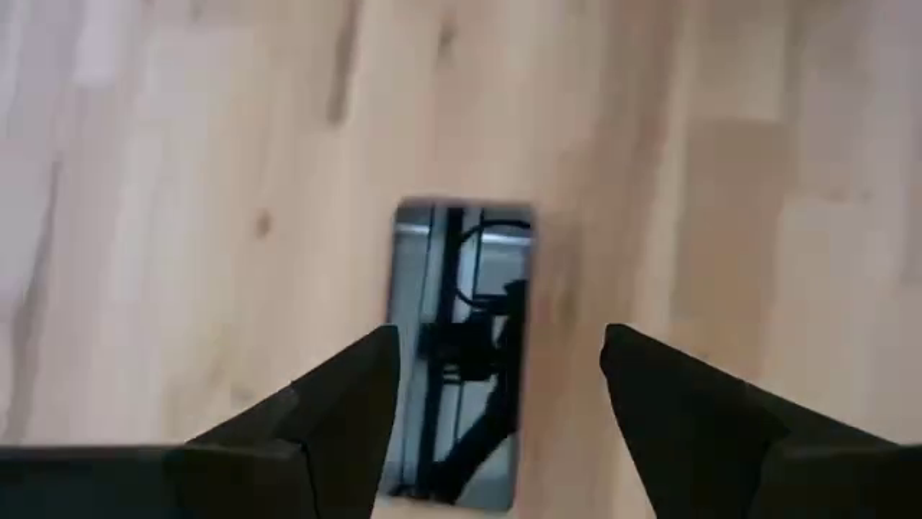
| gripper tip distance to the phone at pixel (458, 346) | 13 cm |
